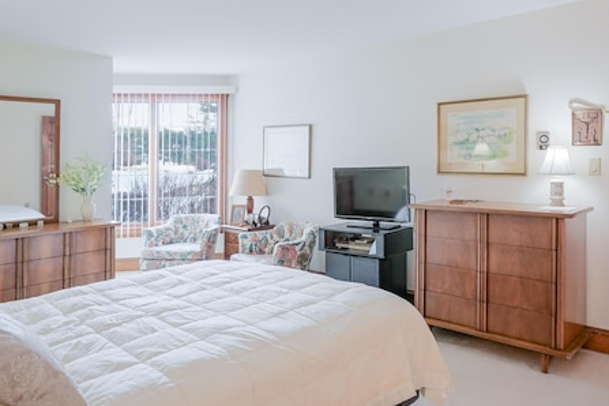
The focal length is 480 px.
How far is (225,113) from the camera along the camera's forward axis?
6392mm

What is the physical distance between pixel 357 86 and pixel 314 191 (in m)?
1.28

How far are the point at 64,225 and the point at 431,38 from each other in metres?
3.79

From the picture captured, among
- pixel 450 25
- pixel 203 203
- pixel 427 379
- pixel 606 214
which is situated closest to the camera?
pixel 427 379

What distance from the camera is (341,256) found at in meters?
4.38

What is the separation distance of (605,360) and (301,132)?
360 cm

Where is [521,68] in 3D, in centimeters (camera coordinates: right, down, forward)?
(170, -105, 365)

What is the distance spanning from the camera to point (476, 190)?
3.98 metres

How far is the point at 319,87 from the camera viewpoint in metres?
5.30

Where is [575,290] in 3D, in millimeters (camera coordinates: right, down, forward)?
(1840, 595, 3205)

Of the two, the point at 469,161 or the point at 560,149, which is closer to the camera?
the point at 560,149

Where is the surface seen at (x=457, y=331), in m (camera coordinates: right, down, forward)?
(1.18, 0.99, 3.71)

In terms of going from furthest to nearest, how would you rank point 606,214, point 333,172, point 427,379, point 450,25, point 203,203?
1. point 203,203
2. point 333,172
3. point 450,25
4. point 606,214
5. point 427,379

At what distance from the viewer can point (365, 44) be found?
468cm

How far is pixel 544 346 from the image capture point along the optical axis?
3070mm

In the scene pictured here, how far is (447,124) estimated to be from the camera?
412 centimetres

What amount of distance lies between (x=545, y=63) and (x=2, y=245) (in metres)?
4.56

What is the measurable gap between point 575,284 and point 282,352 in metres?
2.36

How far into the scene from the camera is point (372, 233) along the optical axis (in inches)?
164

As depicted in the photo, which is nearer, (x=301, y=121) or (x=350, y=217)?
(x=350, y=217)

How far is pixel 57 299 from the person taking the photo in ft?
8.28

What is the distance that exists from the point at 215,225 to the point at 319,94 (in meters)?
1.90

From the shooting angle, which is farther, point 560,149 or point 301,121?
point 301,121
